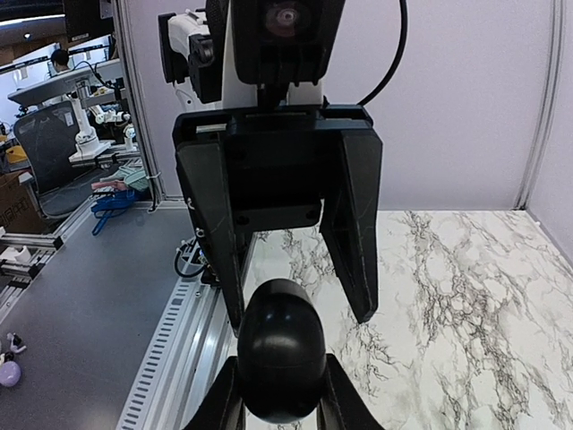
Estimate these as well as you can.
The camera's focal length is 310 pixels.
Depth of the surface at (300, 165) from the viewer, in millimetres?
157 millimetres.
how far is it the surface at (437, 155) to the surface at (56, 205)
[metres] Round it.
1.96 metres.
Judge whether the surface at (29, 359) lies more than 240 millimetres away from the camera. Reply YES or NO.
YES.
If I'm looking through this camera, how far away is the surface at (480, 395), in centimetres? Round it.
30 centimetres.
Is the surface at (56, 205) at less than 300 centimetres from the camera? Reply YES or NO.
YES.
